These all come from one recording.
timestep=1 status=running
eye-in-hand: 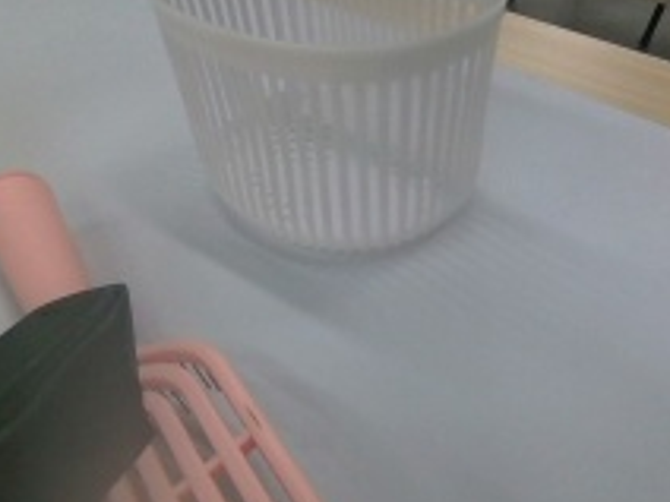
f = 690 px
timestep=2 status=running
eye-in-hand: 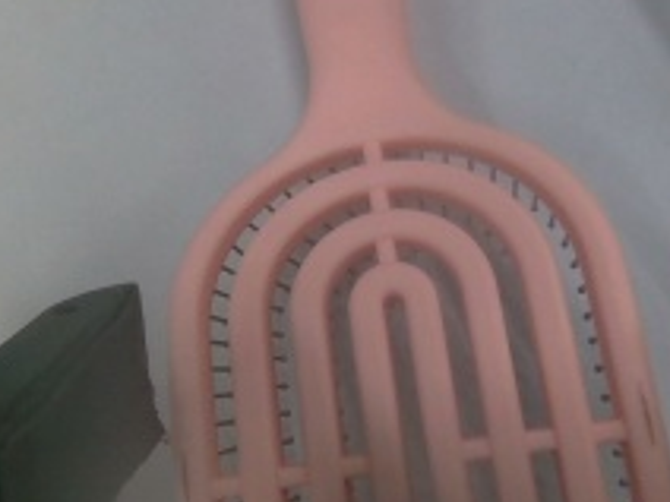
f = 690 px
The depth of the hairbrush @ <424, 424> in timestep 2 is 10.5 centimetres.
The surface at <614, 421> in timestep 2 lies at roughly 10.1 centimetres from the camera.
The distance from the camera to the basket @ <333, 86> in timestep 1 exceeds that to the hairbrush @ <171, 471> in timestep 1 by 3.6 centimetres.
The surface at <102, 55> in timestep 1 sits 42.2 centimetres from the camera.
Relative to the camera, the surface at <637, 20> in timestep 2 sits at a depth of 15.1 centimetres.
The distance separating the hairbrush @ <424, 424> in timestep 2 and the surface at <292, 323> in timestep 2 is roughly 2.7 centimetres.
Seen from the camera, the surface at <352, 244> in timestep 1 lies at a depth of 26.8 centimetres.
